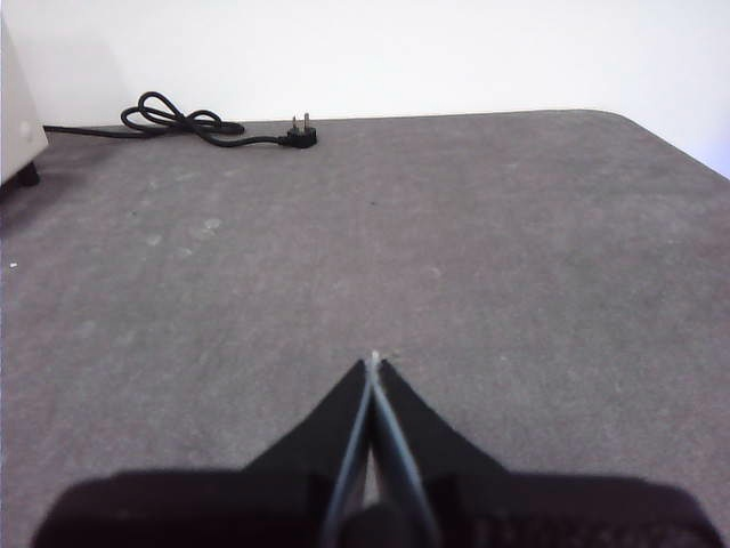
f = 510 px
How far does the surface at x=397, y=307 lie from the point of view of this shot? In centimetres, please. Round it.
36
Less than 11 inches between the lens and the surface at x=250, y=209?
No
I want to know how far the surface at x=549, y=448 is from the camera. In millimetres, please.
260
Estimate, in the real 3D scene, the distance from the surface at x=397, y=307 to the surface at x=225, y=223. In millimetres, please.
198
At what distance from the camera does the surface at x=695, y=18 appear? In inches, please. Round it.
27
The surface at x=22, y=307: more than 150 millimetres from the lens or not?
Yes
